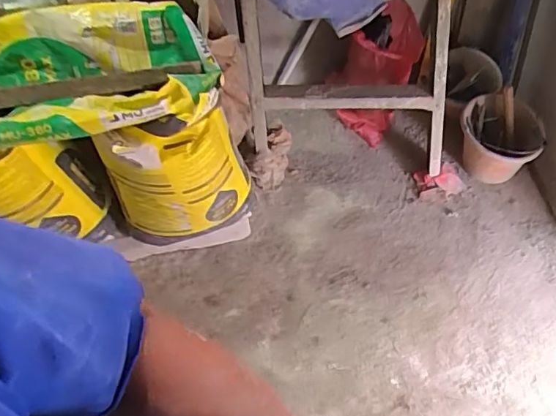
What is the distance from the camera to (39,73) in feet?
3.941

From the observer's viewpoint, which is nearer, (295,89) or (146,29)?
(146,29)

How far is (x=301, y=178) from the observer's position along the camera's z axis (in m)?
1.698

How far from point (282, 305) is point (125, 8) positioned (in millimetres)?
826

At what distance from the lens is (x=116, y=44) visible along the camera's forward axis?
46.38 inches

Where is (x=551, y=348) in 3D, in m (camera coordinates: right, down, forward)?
(0.768, 0.398, 1.258)

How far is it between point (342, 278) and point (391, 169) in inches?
18.24

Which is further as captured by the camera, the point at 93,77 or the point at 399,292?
the point at 399,292

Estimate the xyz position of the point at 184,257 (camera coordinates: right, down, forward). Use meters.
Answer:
(-0.259, 0.150, 1.561)

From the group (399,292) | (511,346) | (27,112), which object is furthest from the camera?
(399,292)

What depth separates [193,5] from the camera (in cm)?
122.2

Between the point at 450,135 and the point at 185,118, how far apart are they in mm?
1113

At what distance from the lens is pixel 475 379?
1238 mm

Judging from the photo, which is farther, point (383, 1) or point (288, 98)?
point (288, 98)

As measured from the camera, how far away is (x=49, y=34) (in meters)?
1.186

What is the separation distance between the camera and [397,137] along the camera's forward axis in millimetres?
1716

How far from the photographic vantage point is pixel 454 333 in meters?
1.317

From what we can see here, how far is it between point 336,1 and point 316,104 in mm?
440

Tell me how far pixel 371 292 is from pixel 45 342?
1205 millimetres

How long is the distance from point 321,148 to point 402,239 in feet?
1.598

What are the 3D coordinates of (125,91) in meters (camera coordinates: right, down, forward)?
(-0.303, -0.242, 1.135)

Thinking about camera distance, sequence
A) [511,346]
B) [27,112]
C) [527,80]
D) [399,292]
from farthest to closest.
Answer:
[527,80], [399,292], [511,346], [27,112]

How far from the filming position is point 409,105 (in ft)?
4.588
